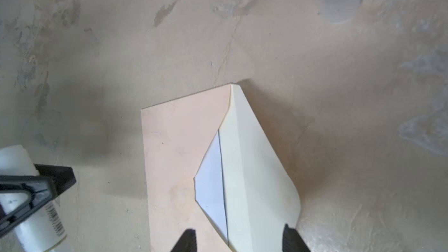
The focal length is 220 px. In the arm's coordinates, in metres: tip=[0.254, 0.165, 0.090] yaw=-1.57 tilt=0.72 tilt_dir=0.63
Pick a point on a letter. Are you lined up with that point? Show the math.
Letter: at (210, 185)
Where the gripper would land if lowered straight down: (284, 201)
Gap right in the image: about -0.065 m
Gap up in the image: about 0.007 m
Image right, in the arm's axes = (cos(yaw), sin(yaw)) = (cos(-1.57), sin(-1.57)) = (0.001, -1.000)
Image up, in the arm's axes = (-sin(yaw), cos(yaw)) = (1.000, 0.001)
Move = gap right * image right + gap up * image up = -0.065 * (0.001, -1.000) + 0.007 * (1.000, 0.001) = (0.007, 0.065) m
New position = tip + move = (0.254, 0.165) + (0.007, 0.065) = (0.261, 0.230) m
Length of the move = sqrt(0.007^2 + 0.065^2) = 0.065 m
Lined up (within 0.02 m)? 0.065 >= 0.02, so no
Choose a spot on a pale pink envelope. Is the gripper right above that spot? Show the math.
Pale pink envelope: at (169, 164)
Where the gripper would land if lowered straight down: (284, 201)
Gap right in the image: about -0.113 m
Gap up in the image: about 0.022 m
Image right, in the arm's axes = (cos(yaw), sin(yaw)) = (cos(-1.57), sin(-1.57)) = (0.001, -1.000)
Image up, in the arm's axes = (-sin(yaw), cos(yaw)) = (1.000, 0.001)
Move = gap right * image right + gap up * image up = -0.113 * (0.001, -1.000) + 0.022 * (1.000, 0.001) = (0.022, 0.113) m
New position = tip + move = (0.254, 0.165) + (0.022, 0.113) = (0.276, 0.278) m
Length of the move = sqrt(0.022^2 + 0.113^2) = 0.115 m
Lined up (within 0.02 m)? 0.115 >= 0.02, so no
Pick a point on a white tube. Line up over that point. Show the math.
White tube: at (38, 216)
Where the gripper would land if lowered straight down: (284, 201)
Gap right in the image: about -0.162 m
Gap up in the image: about -0.009 m
Image right, in the arm's axes = (cos(yaw), sin(yaw)) = (cos(-1.57), sin(-1.57)) = (0.001, -1.000)
Image up, in the arm's axes = (-sin(yaw), cos(yaw)) = (1.000, 0.001)
Move = gap right * image right + gap up * image up = -0.162 * (0.001, -1.000) + (-0.009) * (1.000, 0.001) = (-0.009, 0.162) m
New position = tip + move = (0.254, 0.165) + (-0.009, 0.162) = (0.245, 0.327) m
Length of the move = sqrt((-0.009)^2 + 0.162^2) = 0.162 m
Lined up to begin with (within 0.02 m)? 0.162 >= 0.02, so no
